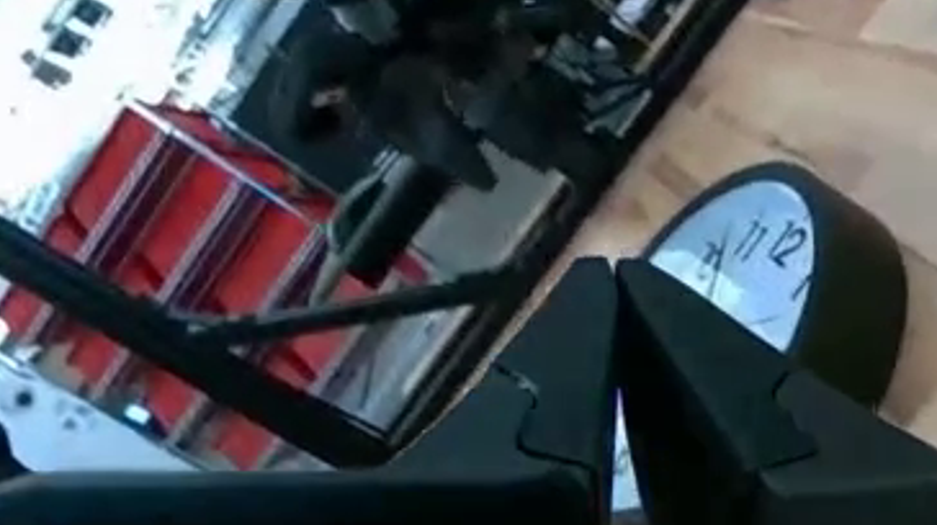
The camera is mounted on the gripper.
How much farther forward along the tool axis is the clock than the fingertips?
Approximately 24.2 centimeters
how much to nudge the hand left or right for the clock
9.4 centimeters right
